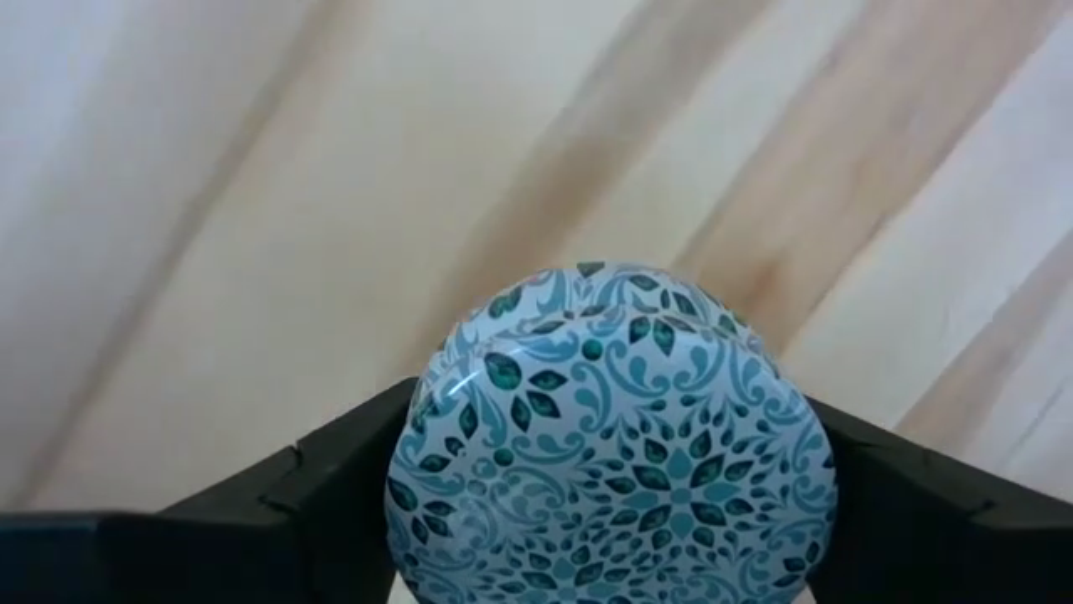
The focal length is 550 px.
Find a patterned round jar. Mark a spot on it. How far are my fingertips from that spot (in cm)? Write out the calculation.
Where the fingertips would meet: pixel (591, 402), depth ≈ 11.0 cm
Patterned round jar: pixel (612, 470), depth ≈ 7.1 cm
Forward = object depth - fingertip depth = 7.1 - 11.0 = -3.9 cm
Right of the fingertips ≈ -0.1 cm
Down from the fingertips ≈ 0.2 cm
Distance = √(forward² + right² + down²) = √((-3.9)² + (-0.1)² + 0.2²) = 3.9 cm
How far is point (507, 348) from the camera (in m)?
0.067
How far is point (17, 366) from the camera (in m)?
0.128
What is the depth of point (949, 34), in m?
0.145
